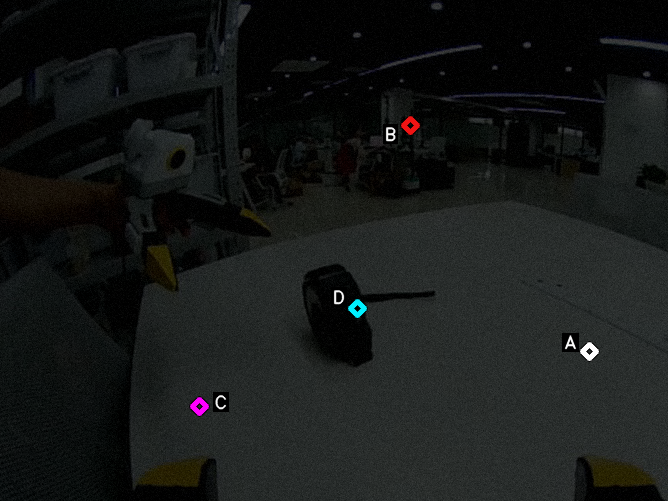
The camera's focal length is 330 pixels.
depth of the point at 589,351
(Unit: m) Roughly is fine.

0.28 metres

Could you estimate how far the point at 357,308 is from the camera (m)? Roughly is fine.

0.33 metres

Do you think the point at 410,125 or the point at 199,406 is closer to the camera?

the point at 199,406

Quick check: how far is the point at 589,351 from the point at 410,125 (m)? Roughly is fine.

5.97 metres

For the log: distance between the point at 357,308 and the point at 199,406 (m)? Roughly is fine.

0.19 metres

